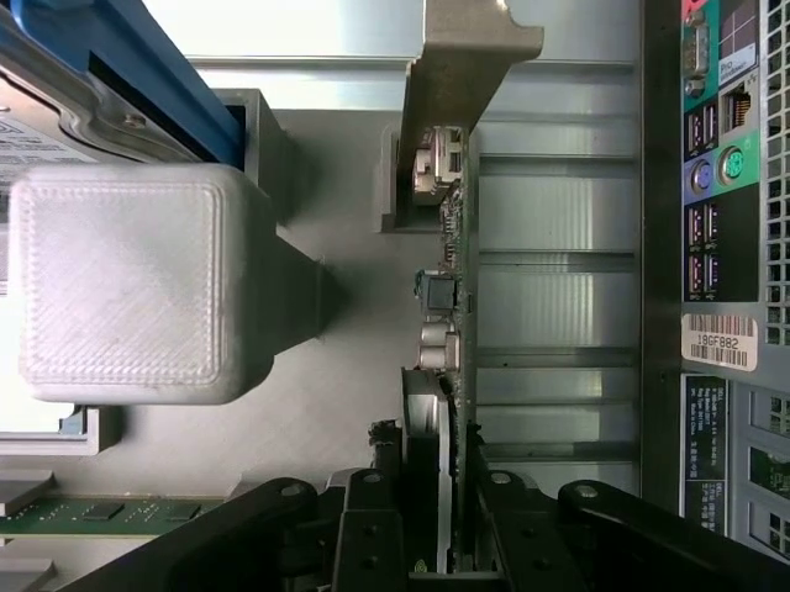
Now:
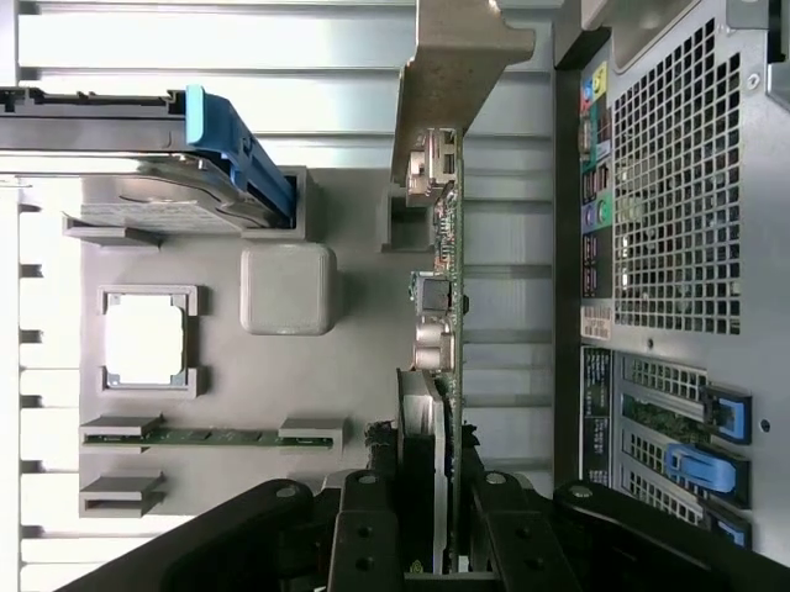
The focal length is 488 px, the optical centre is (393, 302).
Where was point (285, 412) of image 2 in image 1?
[240, 471]
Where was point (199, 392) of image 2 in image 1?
[104, 445]
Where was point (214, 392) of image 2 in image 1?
[129, 444]
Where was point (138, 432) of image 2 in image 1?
[2, 511]
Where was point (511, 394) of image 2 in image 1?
[572, 441]
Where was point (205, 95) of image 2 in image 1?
out of view
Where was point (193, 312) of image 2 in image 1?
hidden
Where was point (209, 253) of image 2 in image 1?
hidden
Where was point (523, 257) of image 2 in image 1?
[590, 241]
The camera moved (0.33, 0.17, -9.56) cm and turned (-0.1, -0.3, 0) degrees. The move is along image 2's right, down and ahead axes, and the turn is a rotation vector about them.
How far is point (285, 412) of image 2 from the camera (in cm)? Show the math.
Match in image 1: (240, 471)
Lens distortion: small
Corrected for the turn = (240, 471) rotated by (0.1, 0.3, 0) degrees = (243, 470)
Shift in y = 470 - 412 = 58 px
Pixels from centre = 470 - 302 = 168 px
Depth = (focal length * move down - pixels from centre * move ahead) / shift = (488 * 0.17 - 168 * (-9.56)) / 58 = (82.96 - (-1606.08)) / 58 = 1689.04 / 58 = 29.1 cm
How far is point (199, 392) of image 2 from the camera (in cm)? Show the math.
Match in image 1: (104, 445)
Lens distortion: small
Corrected for the turn = (104, 445) rotated by (0.1, 0.3, 0) degrees = (108, 444)
Shift in x = 108 - 199 = -91 px
Pixels from centre = 108 - 393 = -285 px
Depth = (focal length * move right - pixels from centre * move ahead) / shift = (488 * 0.33 - (-285) * (-9.56)) / (-91) = (161.04 - 2724.6) / (-91) = -2563.56 / (-91) = 28.2 cm
